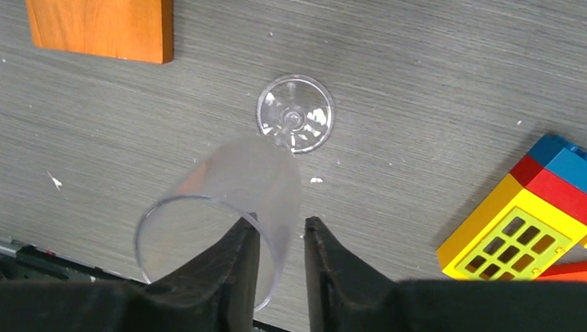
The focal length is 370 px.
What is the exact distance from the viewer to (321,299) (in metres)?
0.089

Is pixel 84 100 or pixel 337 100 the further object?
pixel 84 100

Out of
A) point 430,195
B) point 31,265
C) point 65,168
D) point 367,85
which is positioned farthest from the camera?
point 31,265

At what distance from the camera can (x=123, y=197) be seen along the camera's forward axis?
38.1 centimetres

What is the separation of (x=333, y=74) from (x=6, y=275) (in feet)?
1.512

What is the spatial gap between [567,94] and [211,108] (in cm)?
28.3

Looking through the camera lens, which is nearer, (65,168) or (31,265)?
(65,168)

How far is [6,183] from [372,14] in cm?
42.1

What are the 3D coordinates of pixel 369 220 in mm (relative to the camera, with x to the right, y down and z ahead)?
(71, 51, 344)

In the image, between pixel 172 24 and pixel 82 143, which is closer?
pixel 172 24

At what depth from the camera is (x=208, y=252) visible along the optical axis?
3.91 inches

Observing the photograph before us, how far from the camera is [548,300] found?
34 mm

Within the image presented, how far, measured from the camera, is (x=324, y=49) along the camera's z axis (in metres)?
0.295

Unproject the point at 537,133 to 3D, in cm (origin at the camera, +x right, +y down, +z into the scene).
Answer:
(19.2, -2.6, 29.2)

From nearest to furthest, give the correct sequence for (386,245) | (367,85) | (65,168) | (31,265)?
(367,85), (386,245), (65,168), (31,265)

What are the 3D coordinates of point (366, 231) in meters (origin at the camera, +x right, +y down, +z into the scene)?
(0.069, 0.063, 0.350)

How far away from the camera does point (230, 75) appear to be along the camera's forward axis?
315 millimetres

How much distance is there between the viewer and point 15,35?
33.3 cm

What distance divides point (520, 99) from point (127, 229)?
39.3 centimetres

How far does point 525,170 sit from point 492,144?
0.102 feet

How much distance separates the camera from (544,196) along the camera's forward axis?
27.8 centimetres

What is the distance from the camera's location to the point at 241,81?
0.315 meters

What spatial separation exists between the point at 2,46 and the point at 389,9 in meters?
0.349
